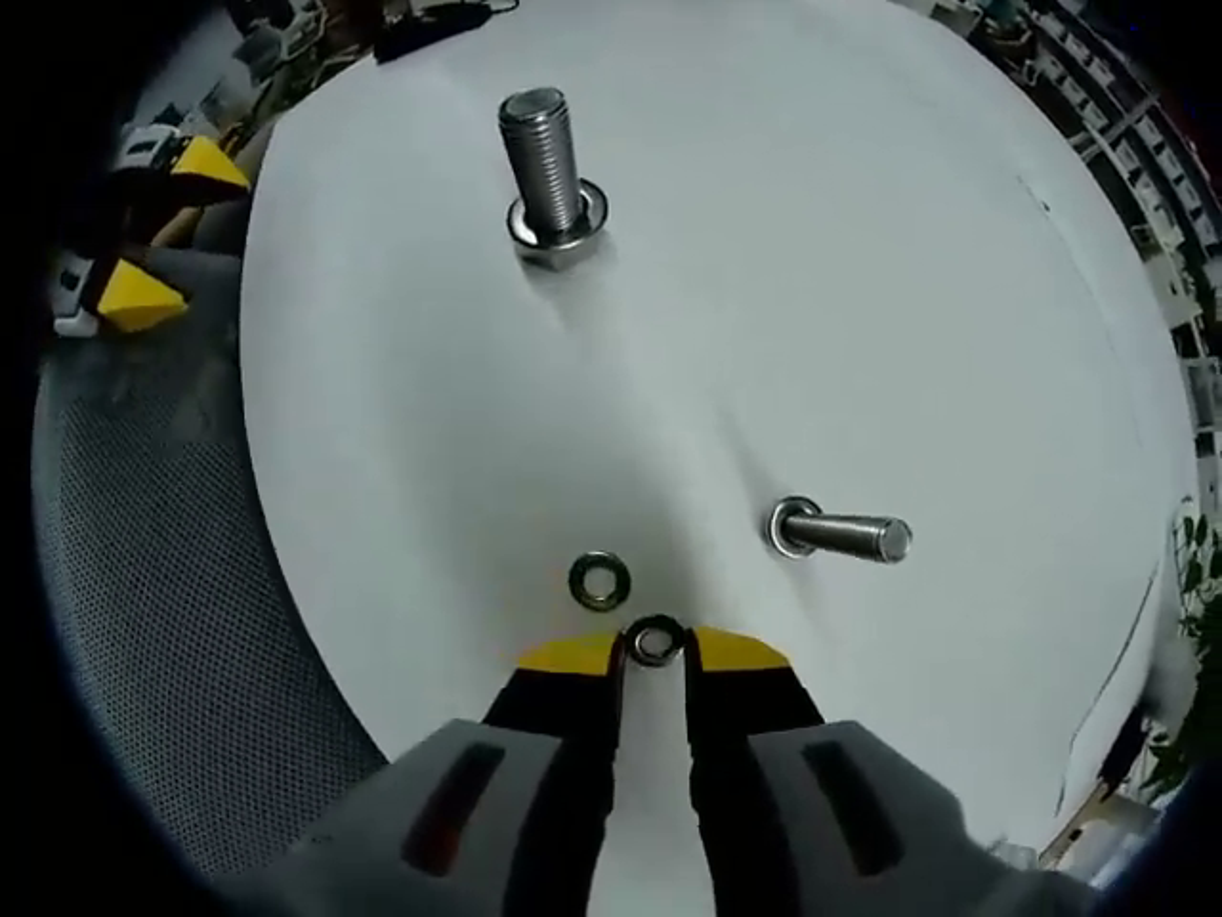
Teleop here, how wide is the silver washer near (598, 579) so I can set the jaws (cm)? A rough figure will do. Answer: roughly 2 centimeters
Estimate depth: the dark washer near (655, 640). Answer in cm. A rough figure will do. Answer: roughly 12 centimeters
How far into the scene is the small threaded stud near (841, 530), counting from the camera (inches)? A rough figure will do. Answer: roughly 3 inches
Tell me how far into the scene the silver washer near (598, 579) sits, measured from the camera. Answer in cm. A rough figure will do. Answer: roughly 12 centimeters
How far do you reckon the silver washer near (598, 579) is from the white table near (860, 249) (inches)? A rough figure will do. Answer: roughly 7 inches
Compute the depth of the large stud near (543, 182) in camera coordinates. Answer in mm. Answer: roughly 98 millimeters
